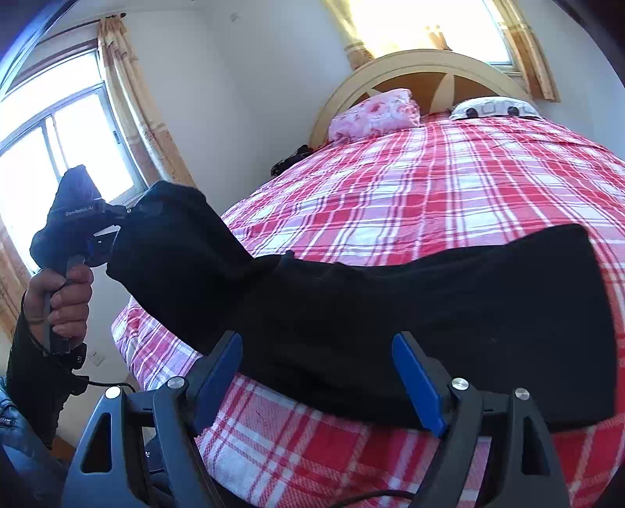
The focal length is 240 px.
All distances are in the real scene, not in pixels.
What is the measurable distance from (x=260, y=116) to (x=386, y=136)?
1.377m

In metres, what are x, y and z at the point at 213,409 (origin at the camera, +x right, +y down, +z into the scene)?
(-0.037, 0.051, 0.072)

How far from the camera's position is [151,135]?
1.034 meters

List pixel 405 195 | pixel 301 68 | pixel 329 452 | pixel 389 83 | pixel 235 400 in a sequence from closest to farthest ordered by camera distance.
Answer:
1. pixel 329 452
2. pixel 235 400
3. pixel 405 195
4. pixel 389 83
5. pixel 301 68

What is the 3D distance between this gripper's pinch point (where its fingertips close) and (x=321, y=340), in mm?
61

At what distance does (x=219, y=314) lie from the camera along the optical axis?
9.24 inches

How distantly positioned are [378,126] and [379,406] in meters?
1.295

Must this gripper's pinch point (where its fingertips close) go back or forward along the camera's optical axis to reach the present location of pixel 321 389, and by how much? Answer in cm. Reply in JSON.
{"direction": "forward", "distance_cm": 2.5}

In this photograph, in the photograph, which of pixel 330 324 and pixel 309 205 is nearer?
pixel 330 324

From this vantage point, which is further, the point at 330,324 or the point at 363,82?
the point at 363,82

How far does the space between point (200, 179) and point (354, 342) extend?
1.739m

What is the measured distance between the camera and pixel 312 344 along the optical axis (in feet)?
0.610

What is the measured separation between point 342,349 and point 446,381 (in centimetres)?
10.7

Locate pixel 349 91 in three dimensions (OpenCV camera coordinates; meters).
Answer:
(0.258, -1.310, 1.405)

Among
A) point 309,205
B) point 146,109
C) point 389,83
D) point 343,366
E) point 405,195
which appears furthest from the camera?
point 389,83

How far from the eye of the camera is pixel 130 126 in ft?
3.150

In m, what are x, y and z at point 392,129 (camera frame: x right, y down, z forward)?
(0.399, -0.715, 1.038)

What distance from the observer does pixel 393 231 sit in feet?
1.005

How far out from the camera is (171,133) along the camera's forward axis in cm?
128.3

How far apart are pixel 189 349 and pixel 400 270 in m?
0.262

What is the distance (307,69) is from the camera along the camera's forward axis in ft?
4.666

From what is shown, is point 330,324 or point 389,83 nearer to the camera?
point 330,324

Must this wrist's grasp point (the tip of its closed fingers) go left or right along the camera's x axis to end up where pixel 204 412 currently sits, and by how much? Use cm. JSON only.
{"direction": "left", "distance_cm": 3.8}

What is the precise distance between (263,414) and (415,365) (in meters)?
0.137

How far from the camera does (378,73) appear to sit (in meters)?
1.225

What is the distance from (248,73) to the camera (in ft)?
5.158

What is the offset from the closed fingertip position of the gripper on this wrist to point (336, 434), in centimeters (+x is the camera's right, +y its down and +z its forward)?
(1.3, 7.4, 0.4)
